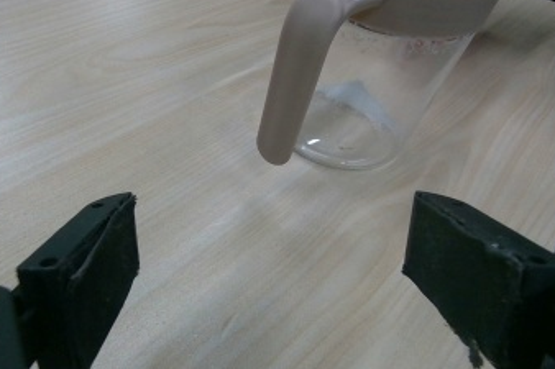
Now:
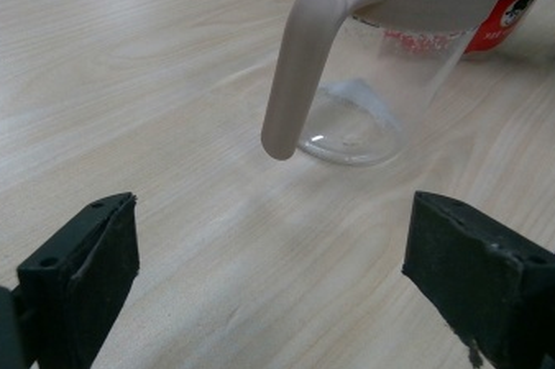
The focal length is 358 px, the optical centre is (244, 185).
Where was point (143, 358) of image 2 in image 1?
[137, 367]
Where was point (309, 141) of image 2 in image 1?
[305, 145]
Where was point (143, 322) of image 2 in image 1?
[137, 330]
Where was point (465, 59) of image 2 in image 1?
[462, 61]
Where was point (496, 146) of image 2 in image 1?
[493, 150]
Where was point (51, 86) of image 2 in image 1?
[45, 88]
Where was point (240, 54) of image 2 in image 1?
[236, 56]
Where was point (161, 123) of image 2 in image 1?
[156, 126]
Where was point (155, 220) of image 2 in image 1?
[149, 225]
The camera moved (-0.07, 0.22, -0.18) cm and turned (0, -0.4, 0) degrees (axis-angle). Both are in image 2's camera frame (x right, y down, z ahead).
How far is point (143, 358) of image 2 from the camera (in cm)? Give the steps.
In image 1: (137, 367)
Lens distortion: small
Without the rotation = (137, 367) rotated by (0, 0.4, 0) degrees = (140, 367)
Parallax in y = 367 − 358 = 9 px, too small to triangulate
Depth by eye ≈ 12.1 cm
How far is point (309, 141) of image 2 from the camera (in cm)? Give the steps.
In image 1: (305, 145)
Lens distortion: small
Without the rotation = (305, 145) rotated by (0, 0.4, 0) degrees = (308, 145)
Parallax in y = 145 − 141 = 4 px, too small to triangulate
Depth by eye ≈ 18.8 cm
